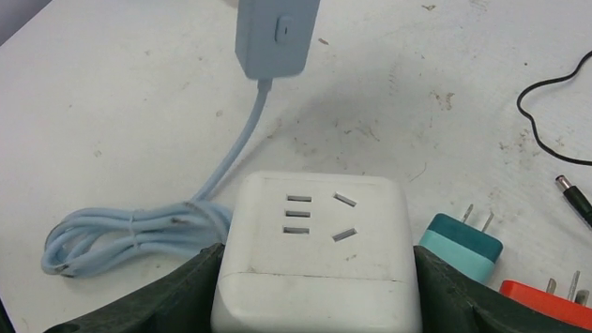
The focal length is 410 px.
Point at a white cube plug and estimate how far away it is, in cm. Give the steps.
Pixel: (317, 312)
Opposite edges: (218, 280), (417, 290)
Apparent size = sqrt((417 - 218)^2 + (290 - 280)^2) = 199 px
Physical size ≈ 5.4 cm
Distance from the camera = focal length * physical size / apparent size = 410 * 5.4 / 199 = 11.1 cm
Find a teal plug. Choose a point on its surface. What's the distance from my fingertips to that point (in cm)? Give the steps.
Where the fingertips would meet: pixel (316, 252), depth ≈ 14.9 cm
Teal plug: pixel (466, 249), depth ≈ 22.2 cm
Forward = object depth - fingertip depth = 22.2 - 14.9 = 7.3 cm
Right of the fingertips ≈ 8.0 cm
Down from the fingertips ≈ 0.7 cm
Total distance = sqrt(forward^2 + right^2 + down^2) = sqrt(7.3^2 + 8.0^2 + 0.7^2) = 10.9 cm
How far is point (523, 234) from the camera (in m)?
0.242
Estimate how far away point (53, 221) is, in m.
0.359
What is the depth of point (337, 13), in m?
0.364
